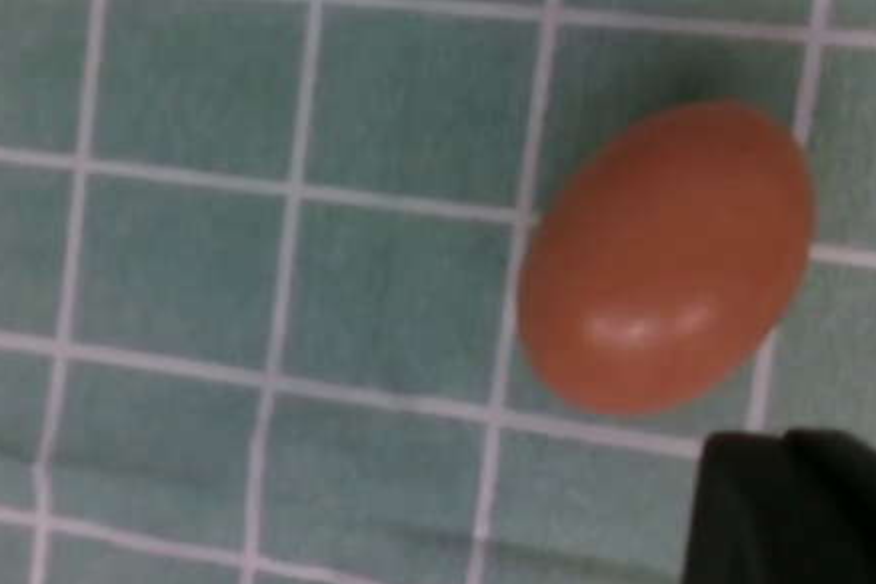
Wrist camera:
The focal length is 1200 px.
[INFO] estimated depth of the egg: 216 millimeters
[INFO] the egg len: 65 millimeters
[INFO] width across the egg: 46 millimeters
